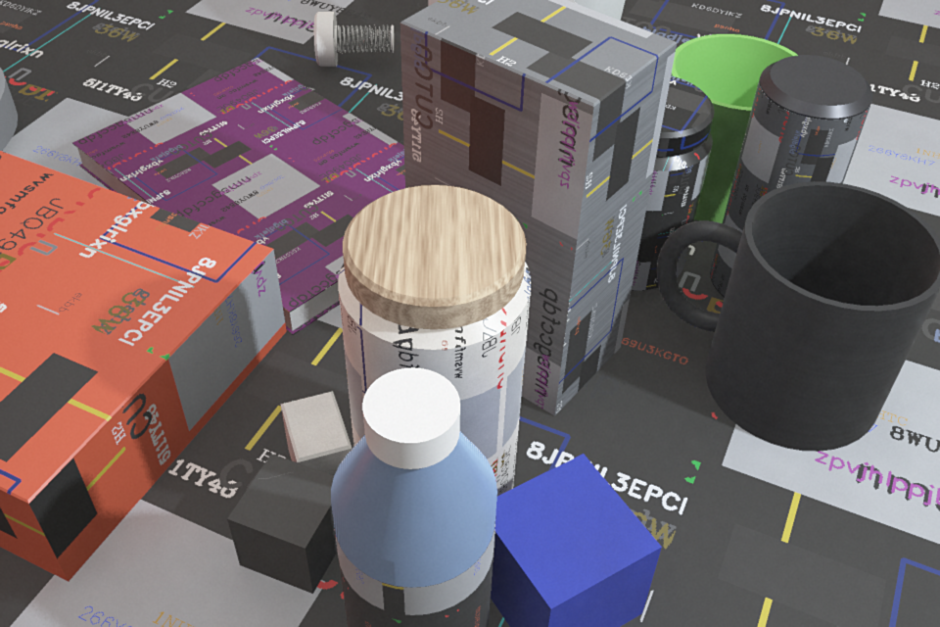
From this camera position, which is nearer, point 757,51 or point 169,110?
point 757,51

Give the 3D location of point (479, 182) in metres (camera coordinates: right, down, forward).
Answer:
(0.004, -0.057, 0.434)

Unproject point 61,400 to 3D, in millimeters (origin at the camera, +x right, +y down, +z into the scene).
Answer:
(-173, 37, 420)

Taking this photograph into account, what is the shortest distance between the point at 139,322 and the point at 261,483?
0.098 meters

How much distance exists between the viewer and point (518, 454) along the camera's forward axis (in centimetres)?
48.0

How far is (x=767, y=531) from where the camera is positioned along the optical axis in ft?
1.482

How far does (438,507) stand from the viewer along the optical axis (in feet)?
1.033

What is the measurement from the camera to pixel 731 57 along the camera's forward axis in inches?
23.52

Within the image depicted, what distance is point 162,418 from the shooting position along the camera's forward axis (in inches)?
17.73

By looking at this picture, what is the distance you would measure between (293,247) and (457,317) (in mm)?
239

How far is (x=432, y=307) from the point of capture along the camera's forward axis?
334 millimetres

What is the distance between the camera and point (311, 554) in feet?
1.343

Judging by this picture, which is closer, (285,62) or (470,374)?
(470,374)

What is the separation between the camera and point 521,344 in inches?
14.75

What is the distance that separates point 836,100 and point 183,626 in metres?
0.372

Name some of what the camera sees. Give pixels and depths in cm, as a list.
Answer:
- jar [441,307]: 33.5 cm
- cube [570,553]: 38.2 cm

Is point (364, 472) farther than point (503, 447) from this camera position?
No

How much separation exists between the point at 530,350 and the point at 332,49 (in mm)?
326
